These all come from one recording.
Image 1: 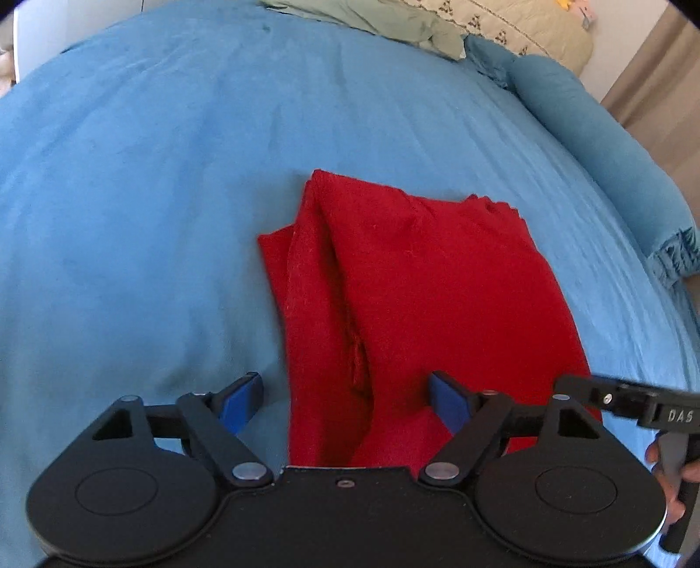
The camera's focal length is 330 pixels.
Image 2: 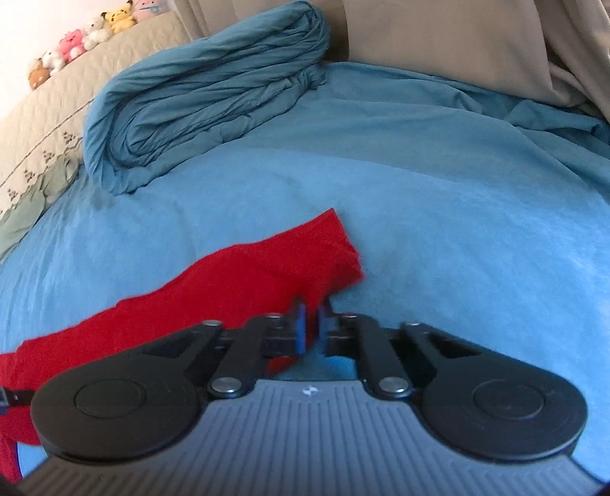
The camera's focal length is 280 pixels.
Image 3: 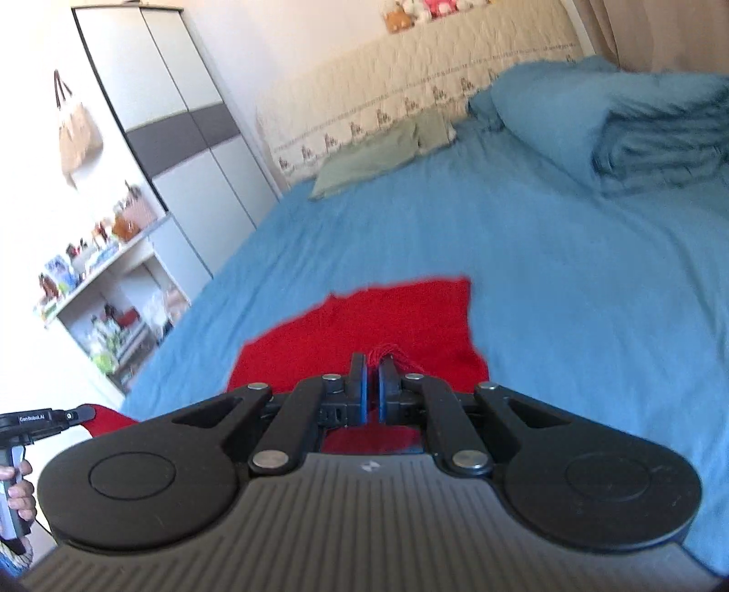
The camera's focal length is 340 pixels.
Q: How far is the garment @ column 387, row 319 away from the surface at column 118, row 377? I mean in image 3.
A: 124.4 cm.
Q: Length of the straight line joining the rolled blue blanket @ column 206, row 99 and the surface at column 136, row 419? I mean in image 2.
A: 36.3 cm.
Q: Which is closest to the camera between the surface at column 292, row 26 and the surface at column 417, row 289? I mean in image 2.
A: The surface at column 417, row 289.
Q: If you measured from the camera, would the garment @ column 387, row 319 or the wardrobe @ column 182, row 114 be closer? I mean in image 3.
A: The garment.
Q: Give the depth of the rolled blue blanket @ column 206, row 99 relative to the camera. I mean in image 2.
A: 31.0 cm.
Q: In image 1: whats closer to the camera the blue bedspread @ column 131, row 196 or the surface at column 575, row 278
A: The blue bedspread @ column 131, row 196.
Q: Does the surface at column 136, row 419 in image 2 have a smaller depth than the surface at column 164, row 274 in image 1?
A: Yes.
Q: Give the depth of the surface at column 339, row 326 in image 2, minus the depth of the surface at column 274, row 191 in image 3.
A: -186.3 cm.
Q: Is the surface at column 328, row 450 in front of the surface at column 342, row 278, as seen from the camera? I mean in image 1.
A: Yes.
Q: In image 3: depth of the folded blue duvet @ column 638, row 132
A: 43.7 cm.
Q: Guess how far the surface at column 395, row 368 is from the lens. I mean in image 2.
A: 6.5 cm.
